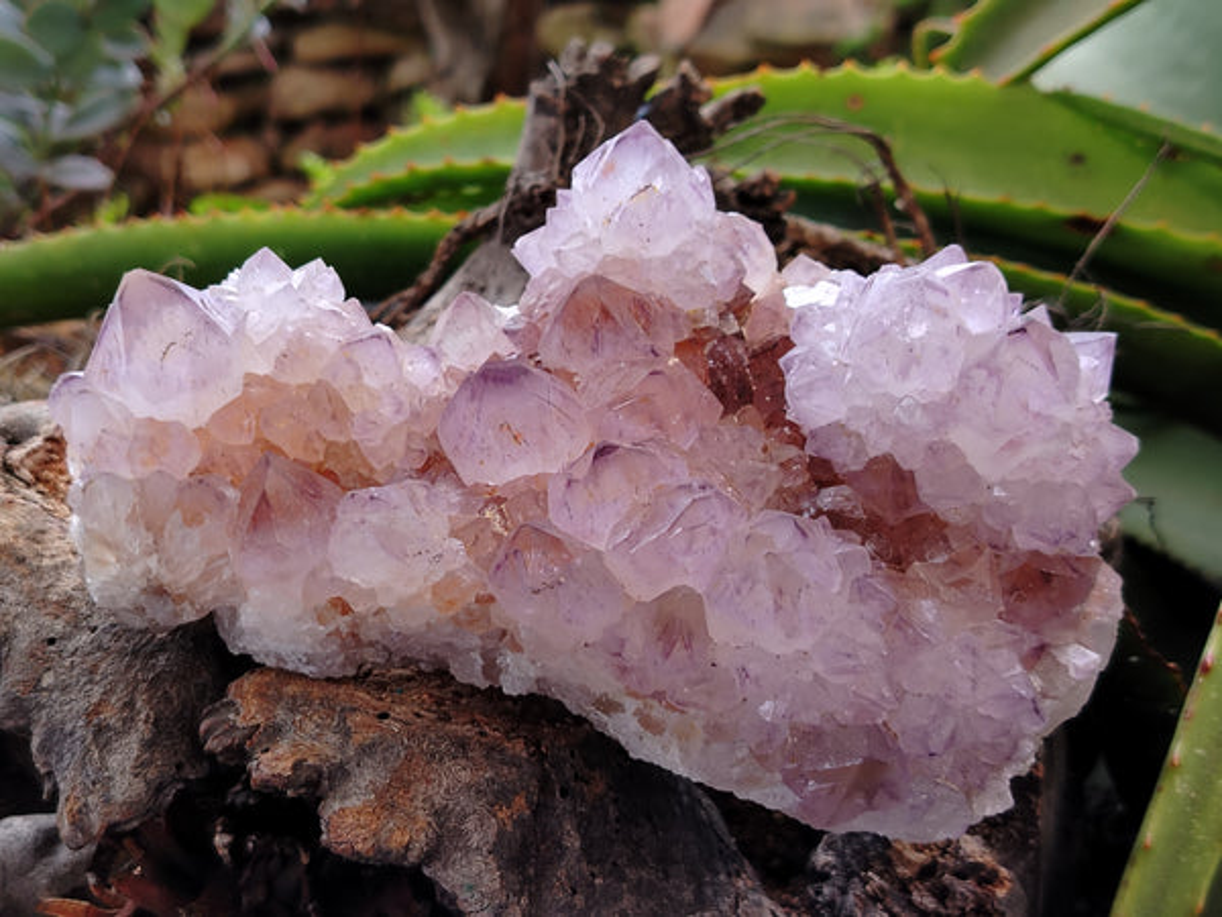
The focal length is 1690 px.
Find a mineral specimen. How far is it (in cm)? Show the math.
Position in the image: (638, 492)
Edges: (51, 402), (1111, 573)
Span in the image = sqrt((1111 - 51)^2 + (573 - 402)^2) = 1074 px
True span: about 13.0 cm
Depth = focal length * true span / span in the image = 1690 * 13.0 / 1074 = 20.5 cm
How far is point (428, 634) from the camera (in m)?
0.208
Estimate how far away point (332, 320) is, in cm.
21.0
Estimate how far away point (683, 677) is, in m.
0.199
